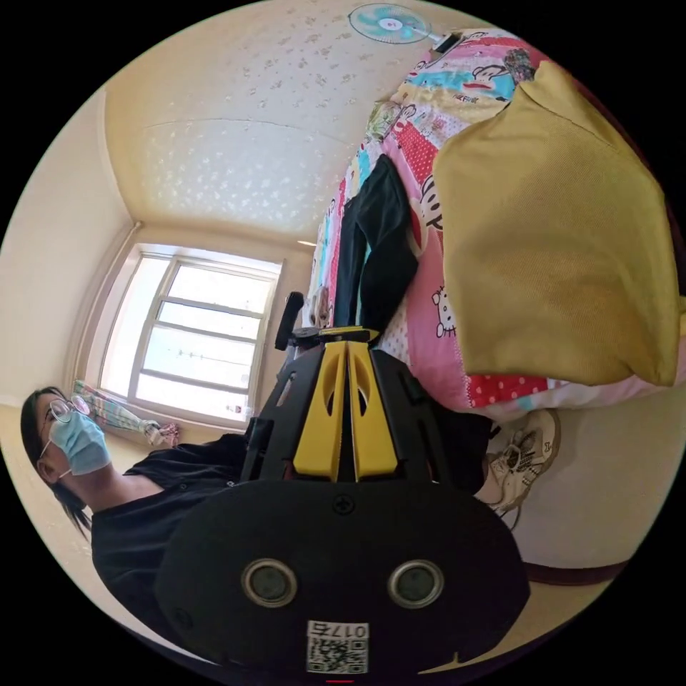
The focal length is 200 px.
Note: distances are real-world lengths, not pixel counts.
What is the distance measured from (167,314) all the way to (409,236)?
2.388 m

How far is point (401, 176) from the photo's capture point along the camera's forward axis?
46.2 cm

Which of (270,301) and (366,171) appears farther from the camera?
(270,301)

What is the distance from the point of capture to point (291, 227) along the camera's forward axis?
5.981 ft

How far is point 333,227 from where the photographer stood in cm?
125.7

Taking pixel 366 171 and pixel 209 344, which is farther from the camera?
pixel 209 344

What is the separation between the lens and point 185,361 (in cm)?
162.4

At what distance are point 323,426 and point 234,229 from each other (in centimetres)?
252.4

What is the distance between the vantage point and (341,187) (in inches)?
47.67

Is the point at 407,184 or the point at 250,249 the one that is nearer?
the point at 407,184

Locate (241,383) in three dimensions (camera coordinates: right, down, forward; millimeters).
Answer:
(-1020, 330, 1809)

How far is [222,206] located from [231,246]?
1.522ft

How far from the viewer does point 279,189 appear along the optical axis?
1364mm

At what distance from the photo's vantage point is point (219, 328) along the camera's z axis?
6.019ft

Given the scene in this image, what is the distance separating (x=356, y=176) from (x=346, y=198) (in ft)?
0.502

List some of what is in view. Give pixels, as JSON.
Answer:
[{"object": "person", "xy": [143, 500]}, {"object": "fan", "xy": [389, 21]}, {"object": "pants", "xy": [371, 243]}, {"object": "window", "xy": [193, 336]}, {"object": "mustard cloth", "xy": [558, 243]}, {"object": "shoe", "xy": [522, 450]}]

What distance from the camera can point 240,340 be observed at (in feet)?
6.171

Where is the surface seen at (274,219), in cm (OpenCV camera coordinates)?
(-70.7, -132.8, 171.5)
